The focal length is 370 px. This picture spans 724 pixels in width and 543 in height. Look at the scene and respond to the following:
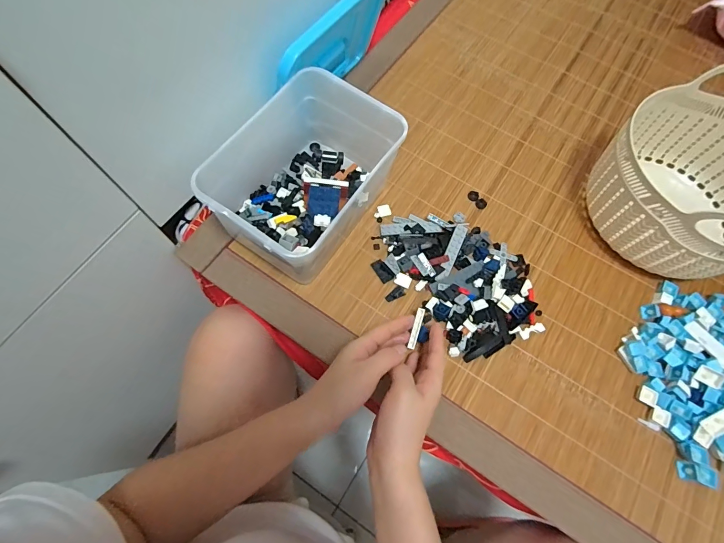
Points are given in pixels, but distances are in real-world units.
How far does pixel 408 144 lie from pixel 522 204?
18.8 cm

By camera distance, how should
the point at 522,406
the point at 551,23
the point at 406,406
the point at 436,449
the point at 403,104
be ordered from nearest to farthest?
the point at 406,406 < the point at 522,406 < the point at 436,449 < the point at 403,104 < the point at 551,23

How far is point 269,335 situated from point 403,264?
0.191 metres

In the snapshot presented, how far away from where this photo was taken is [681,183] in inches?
21.60

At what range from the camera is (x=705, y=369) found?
42.8 cm

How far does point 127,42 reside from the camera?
0.346m

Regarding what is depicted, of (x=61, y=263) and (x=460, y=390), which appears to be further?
(x=460, y=390)

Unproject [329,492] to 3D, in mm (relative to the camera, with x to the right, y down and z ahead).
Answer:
(-67, 456, 772)

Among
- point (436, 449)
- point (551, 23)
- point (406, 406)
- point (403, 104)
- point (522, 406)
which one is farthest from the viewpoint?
point (551, 23)

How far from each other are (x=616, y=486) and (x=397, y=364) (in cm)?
27.8

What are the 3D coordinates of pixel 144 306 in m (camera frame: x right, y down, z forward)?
(-0.280, 0.045, 0.482)

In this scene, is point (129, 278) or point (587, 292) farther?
point (587, 292)

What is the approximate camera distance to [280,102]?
0.438 meters

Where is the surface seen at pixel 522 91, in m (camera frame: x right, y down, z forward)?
(0.262, -0.294, 0.611)

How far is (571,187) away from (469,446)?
389 millimetres

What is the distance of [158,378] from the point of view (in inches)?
21.81

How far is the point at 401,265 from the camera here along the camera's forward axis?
474 mm

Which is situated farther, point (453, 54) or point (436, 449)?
point (453, 54)

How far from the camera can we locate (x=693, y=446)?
40.3cm

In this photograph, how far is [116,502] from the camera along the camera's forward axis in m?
0.334

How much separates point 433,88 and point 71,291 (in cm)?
56.3

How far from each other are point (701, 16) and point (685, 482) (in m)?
0.785

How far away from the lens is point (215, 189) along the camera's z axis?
422 millimetres
